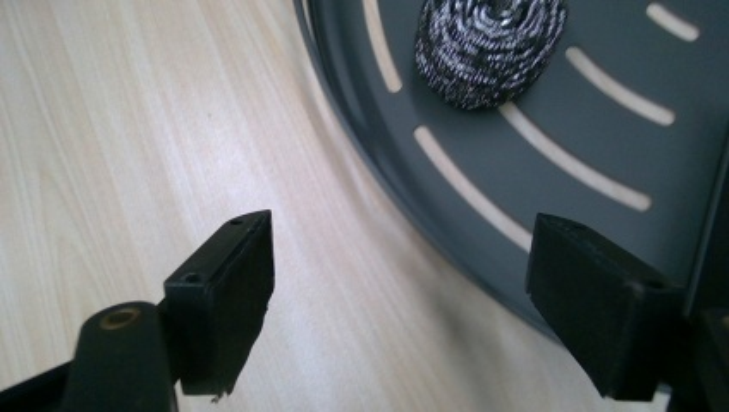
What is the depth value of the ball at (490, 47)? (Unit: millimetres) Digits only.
142
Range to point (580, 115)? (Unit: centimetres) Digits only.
17.2
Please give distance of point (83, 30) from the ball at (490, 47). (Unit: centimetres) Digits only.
22.6
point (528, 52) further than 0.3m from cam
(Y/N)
N
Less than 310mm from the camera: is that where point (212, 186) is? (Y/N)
Y
